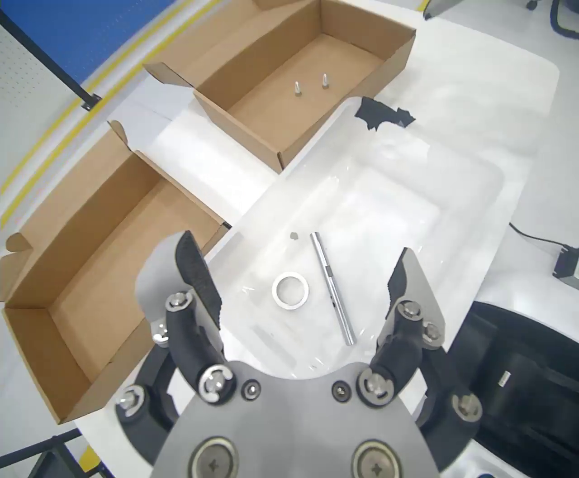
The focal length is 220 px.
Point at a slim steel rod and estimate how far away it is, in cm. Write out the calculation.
Location: (332, 287)
Edge pixels: (314, 232), (352, 345)
Span in the image = √((352 − 314)² + (345 − 232)²) = 119 px
Actual span ≈ 15.7 cm
Depth = focal length × actual span / span in the image = 220 × 15.7 / 119 = 29.0 cm
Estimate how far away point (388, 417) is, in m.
0.05
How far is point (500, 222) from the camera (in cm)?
28.4
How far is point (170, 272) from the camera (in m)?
0.09
